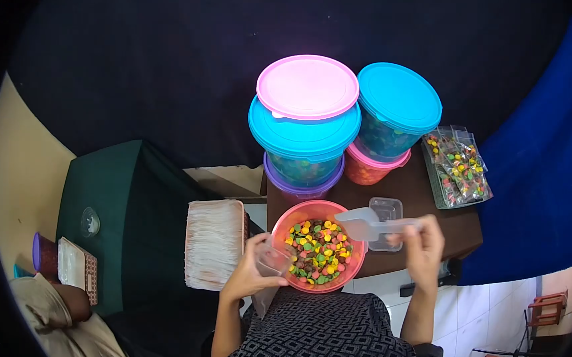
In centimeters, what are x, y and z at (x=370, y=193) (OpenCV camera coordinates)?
(28.4, 5.2, 65.3)

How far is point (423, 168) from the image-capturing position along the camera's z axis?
648 millimetres

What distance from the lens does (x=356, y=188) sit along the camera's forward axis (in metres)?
0.651

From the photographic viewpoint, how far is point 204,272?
58.9 centimetres

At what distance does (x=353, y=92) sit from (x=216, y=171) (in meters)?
0.761

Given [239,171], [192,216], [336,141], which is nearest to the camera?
[336,141]

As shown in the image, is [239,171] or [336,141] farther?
[239,171]

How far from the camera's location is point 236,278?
299 mm

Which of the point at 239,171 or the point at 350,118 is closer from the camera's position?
the point at 350,118

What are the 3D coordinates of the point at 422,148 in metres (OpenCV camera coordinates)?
(0.532, -0.117, 0.664)

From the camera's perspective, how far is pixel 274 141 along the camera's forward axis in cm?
34.5

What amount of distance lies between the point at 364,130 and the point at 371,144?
4.4 centimetres

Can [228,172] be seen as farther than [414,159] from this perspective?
Yes

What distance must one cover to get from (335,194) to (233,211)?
1.117 feet

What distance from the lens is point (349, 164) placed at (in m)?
0.625

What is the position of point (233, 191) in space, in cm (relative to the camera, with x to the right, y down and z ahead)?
(-29.8, 7.2, 114.1)

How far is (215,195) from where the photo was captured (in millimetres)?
1198

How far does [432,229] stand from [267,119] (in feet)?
1.043

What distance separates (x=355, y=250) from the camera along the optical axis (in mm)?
473

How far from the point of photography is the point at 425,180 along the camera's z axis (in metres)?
0.630

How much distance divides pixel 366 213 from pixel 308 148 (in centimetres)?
14.1

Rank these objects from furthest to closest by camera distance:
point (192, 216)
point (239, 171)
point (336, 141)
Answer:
1. point (239, 171)
2. point (192, 216)
3. point (336, 141)

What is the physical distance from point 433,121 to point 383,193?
35.8 cm
